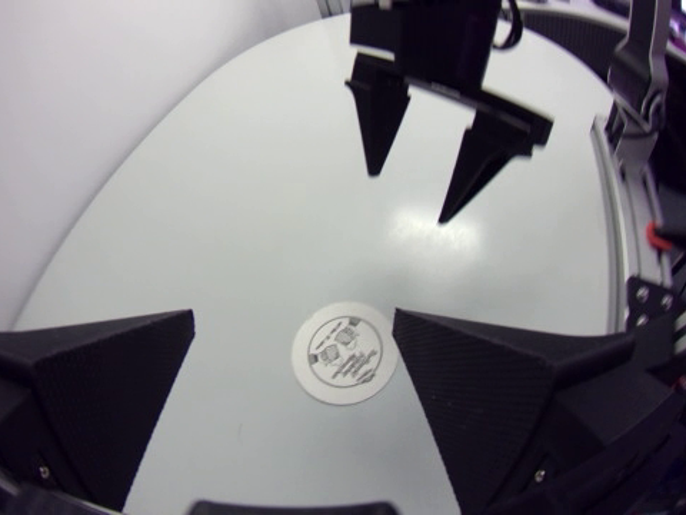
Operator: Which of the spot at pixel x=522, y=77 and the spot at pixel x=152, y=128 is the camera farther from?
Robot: the spot at pixel x=152, y=128
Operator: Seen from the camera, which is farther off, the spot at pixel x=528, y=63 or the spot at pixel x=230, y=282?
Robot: the spot at pixel x=528, y=63
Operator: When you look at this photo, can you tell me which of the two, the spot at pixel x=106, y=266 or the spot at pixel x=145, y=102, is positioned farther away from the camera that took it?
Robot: the spot at pixel x=145, y=102
